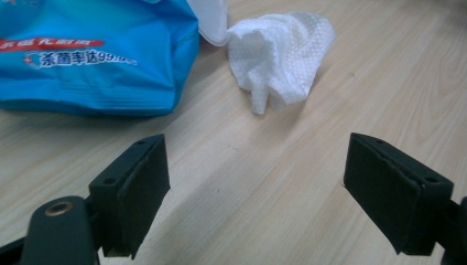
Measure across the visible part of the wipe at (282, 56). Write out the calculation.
Real size ≈ 8.6 cm
Opposite edges: (232, 74), (332, 39)
Size in the image = √((332 − 232)² + (74 − 39)²) = 106 px
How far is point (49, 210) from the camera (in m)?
0.06
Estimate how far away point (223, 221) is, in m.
0.14
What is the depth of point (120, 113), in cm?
14.7
